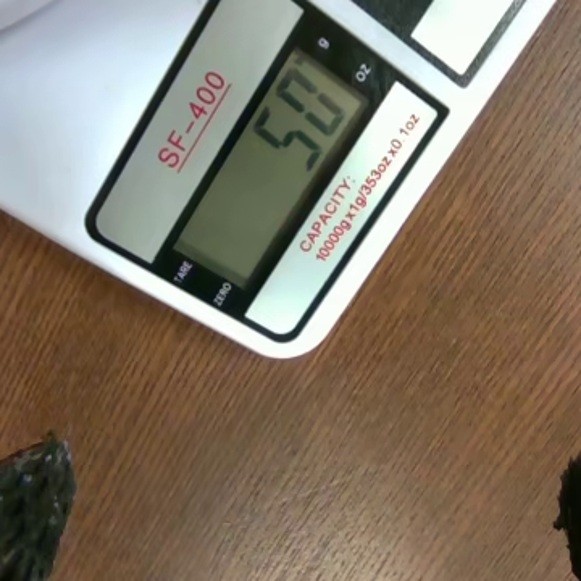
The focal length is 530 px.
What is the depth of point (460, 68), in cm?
11.8
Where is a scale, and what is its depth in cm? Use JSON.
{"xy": [217, 137], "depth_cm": 11.5}
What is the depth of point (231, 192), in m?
0.118
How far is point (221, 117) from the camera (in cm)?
11.4
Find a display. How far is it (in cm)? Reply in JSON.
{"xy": [299, 128], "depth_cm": 11.7}
